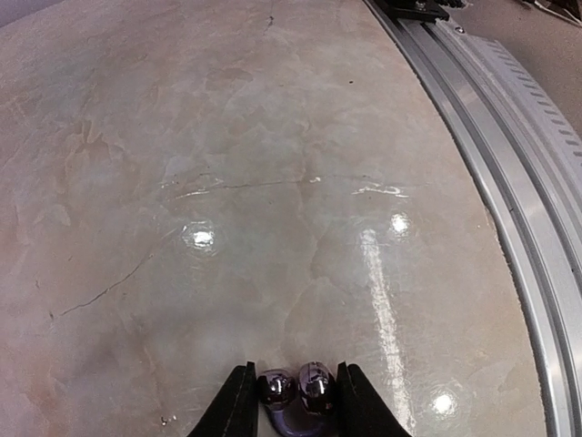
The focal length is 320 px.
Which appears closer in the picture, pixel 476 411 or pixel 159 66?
pixel 476 411

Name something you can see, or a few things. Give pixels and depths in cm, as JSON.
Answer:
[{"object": "ribbed aluminium rail", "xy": [509, 182], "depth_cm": 14.7}, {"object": "beige marbled table", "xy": [273, 137], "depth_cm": 15.8}]

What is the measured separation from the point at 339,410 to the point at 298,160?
0.351 ft

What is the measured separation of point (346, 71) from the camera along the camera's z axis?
19.3 cm

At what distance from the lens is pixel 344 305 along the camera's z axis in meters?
0.113

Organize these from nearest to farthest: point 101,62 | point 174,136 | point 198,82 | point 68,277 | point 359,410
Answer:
point 359,410
point 68,277
point 174,136
point 198,82
point 101,62

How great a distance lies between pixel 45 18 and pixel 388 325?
1.805 ft

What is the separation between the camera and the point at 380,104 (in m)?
0.175

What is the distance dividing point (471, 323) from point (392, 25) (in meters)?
0.255

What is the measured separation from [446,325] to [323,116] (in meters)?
0.119

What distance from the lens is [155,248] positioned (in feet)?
0.403

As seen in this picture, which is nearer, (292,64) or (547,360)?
(547,360)

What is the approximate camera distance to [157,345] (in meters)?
0.103

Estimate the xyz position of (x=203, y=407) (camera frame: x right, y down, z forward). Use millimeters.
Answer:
(-30, 64, 94)

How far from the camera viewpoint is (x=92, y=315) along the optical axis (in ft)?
0.348

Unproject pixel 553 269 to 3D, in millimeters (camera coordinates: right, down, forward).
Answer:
(128, 24, 120)

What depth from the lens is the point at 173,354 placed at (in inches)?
3.98

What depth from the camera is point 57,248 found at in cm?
12.1
